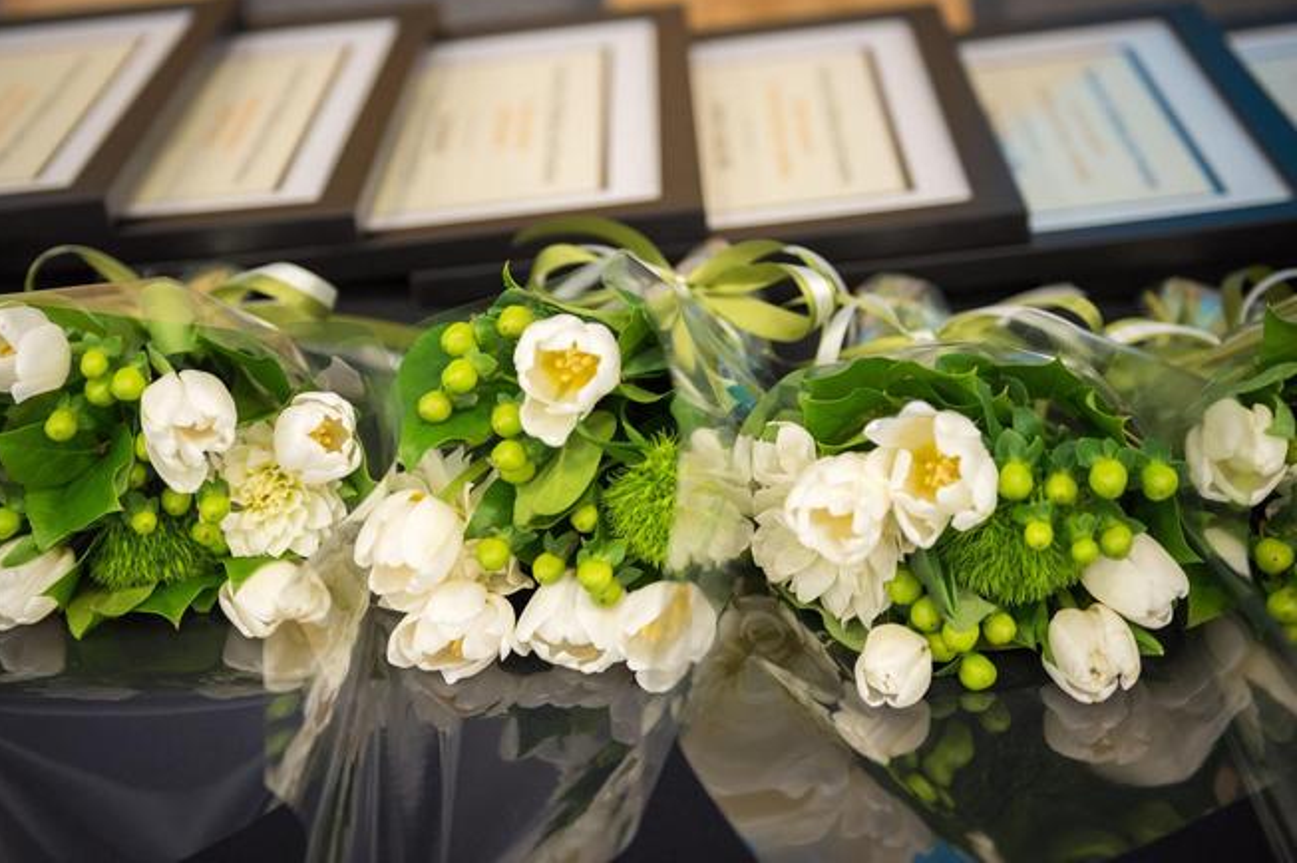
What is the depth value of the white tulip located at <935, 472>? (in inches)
It's about 38.6 inches away.
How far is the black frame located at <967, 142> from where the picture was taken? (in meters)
Roughly 1.367 meters.
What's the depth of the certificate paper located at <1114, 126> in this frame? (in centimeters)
Maybe 144.0 centimeters.
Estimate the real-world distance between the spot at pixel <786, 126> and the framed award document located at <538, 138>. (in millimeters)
I get 168 millimeters.
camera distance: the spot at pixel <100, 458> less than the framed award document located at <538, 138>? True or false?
True
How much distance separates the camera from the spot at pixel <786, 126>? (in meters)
1.451 meters, roughly.
